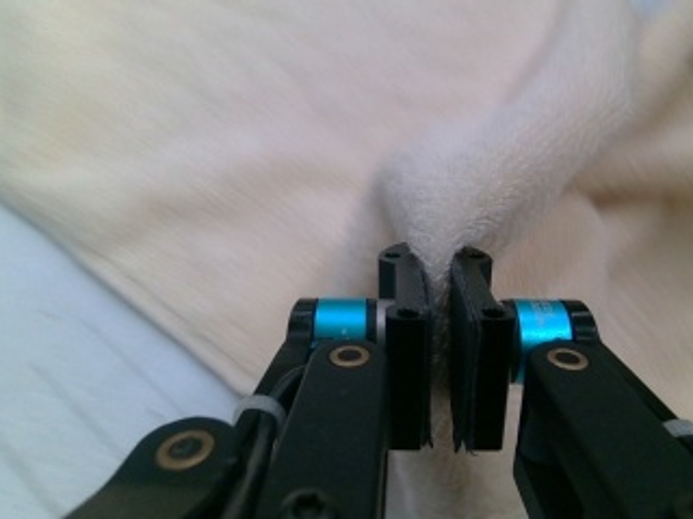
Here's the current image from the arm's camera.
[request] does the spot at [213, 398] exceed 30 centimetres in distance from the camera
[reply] No.
